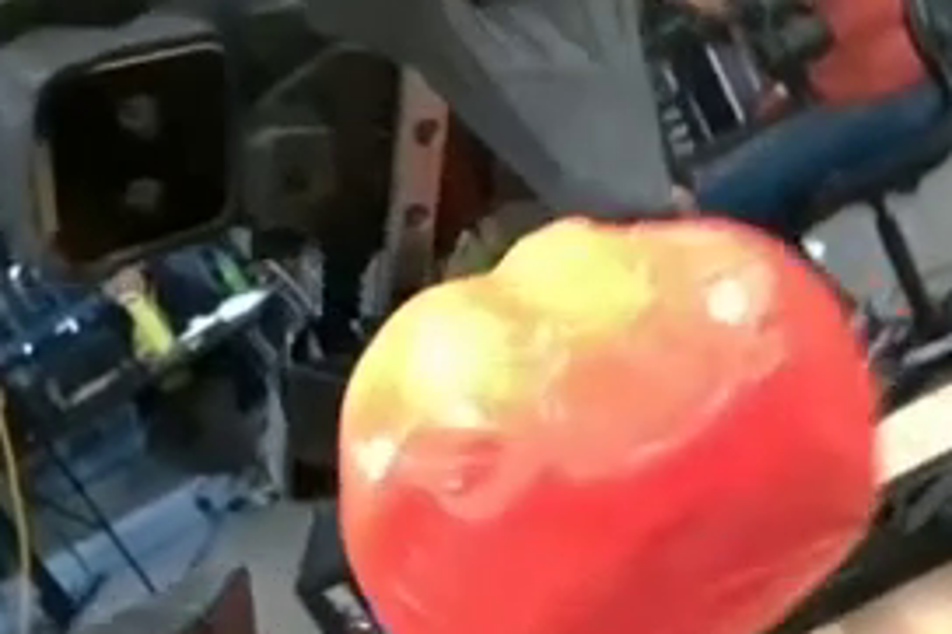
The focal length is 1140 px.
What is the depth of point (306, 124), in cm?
23.4
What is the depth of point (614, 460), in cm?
14.5
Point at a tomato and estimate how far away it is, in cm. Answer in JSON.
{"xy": [610, 411], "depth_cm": 14.7}
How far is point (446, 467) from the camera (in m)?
0.15
